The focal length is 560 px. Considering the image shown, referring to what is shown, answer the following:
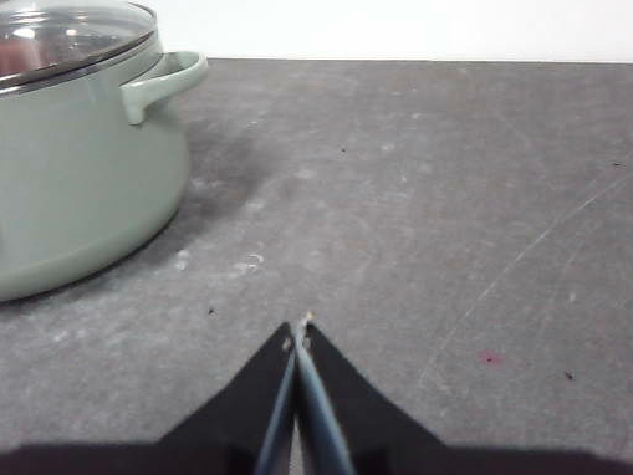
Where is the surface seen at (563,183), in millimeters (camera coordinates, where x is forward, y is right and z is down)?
(440, 190, -42)

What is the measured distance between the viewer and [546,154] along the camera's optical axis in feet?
1.589

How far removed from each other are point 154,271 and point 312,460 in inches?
11.16

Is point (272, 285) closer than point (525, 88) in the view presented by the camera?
Yes

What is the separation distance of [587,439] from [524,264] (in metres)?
0.129

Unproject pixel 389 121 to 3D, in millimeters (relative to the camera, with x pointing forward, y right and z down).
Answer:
(568, 74, -118)

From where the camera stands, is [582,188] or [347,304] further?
[582,188]

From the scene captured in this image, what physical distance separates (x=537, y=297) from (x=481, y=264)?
0.041m

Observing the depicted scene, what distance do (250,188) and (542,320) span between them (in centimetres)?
24.9

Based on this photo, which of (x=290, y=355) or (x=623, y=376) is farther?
(x=623, y=376)

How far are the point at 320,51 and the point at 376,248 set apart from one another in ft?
1.544

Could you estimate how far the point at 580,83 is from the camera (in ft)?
2.058

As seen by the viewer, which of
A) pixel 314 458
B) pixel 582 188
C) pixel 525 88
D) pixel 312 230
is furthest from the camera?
pixel 525 88

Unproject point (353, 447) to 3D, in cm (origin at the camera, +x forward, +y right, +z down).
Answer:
(7.9, 0.5, 2.9)

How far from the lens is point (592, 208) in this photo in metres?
0.408

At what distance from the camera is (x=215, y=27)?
0.784m

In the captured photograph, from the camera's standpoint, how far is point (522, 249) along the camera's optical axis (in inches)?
14.59

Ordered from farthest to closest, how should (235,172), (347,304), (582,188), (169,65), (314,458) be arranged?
(235,172), (582,188), (169,65), (347,304), (314,458)

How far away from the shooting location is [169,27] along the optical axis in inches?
31.46

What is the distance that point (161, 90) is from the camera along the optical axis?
324 millimetres

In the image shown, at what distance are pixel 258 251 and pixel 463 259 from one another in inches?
5.36

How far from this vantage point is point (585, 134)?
51.5 cm

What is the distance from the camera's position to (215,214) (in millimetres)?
430
